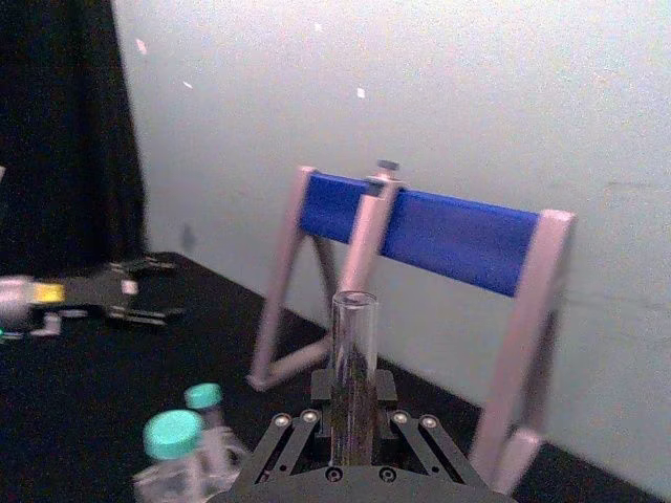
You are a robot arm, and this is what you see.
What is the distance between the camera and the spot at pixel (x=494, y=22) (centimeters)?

40.5 cm

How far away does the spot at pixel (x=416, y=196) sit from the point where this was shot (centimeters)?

38.5 cm

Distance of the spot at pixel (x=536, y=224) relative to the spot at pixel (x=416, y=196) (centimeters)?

11.0 cm

